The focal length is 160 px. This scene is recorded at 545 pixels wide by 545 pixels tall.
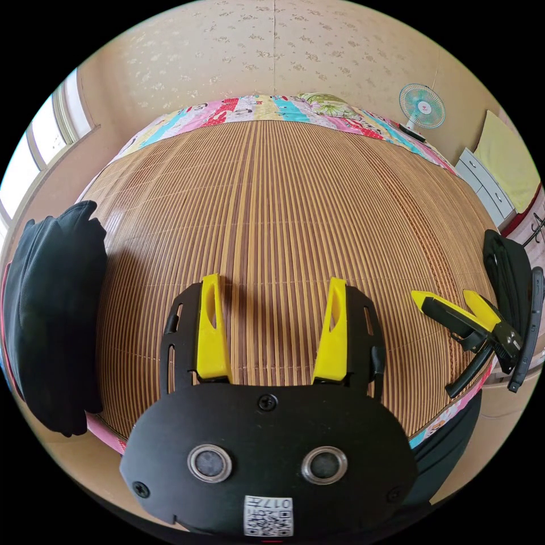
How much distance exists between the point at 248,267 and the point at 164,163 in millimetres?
478

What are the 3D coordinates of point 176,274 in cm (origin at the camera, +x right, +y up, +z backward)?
(-13.8, 0.5, -20.2)

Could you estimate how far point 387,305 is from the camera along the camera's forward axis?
0.19 metres

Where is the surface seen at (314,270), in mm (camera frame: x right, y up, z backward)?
(52, 9, -208)

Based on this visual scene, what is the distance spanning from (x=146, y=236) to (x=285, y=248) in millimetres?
252

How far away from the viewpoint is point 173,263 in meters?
0.21

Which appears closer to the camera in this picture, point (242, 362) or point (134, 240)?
point (242, 362)

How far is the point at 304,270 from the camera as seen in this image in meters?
0.21

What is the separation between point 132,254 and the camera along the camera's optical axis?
217mm

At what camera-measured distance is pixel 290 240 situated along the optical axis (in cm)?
22.5

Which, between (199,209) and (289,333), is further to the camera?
(199,209)

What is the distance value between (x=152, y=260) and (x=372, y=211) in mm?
393

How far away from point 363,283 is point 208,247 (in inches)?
8.88

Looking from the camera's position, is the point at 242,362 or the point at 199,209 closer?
the point at 242,362

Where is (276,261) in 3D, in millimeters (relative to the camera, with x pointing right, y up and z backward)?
(2, 21, -211)

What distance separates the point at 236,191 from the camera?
27.4cm

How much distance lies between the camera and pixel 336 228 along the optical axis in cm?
23.5

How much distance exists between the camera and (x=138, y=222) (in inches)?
9.81

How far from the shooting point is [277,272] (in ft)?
0.67

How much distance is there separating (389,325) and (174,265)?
31.2 centimetres

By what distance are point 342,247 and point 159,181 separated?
452mm
